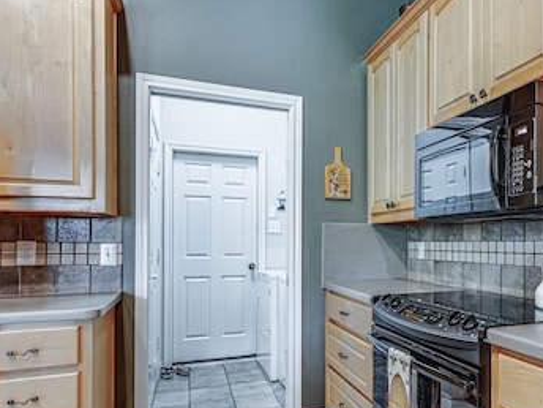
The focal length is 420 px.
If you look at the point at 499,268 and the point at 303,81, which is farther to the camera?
the point at 303,81

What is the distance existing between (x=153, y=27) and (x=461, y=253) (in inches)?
84.5

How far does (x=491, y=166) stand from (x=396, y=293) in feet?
2.71

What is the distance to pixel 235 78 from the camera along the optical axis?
2730mm

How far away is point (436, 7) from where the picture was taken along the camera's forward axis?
209 cm

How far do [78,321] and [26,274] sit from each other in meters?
0.72

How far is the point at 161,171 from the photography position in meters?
3.94

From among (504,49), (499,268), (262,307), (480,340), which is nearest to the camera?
(480,340)

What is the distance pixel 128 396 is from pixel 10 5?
6.34 feet

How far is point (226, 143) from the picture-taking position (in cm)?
421

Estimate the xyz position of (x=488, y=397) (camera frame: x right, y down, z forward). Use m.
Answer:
(0.66, 0.58, 1.13)

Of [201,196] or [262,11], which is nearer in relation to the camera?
[262,11]

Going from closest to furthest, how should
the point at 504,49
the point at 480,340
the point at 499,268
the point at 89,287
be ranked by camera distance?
the point at 480,340 < the point at 504,49 < the point at 499,268 < the point at 89,287

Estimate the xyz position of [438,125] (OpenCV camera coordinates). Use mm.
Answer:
(784, -361, 1926)

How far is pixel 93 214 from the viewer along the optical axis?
227 centimetres

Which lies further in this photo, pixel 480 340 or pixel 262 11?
pixel 262 11

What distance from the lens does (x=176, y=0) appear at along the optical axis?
8.91 ft

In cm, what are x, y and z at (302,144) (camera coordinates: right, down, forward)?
(22, -36, 276)

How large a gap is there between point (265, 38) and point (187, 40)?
47cm

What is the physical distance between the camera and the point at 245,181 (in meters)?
4.36

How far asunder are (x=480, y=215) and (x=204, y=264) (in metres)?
2.96

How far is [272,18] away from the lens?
283cm

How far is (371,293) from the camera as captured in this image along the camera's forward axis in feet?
6.81
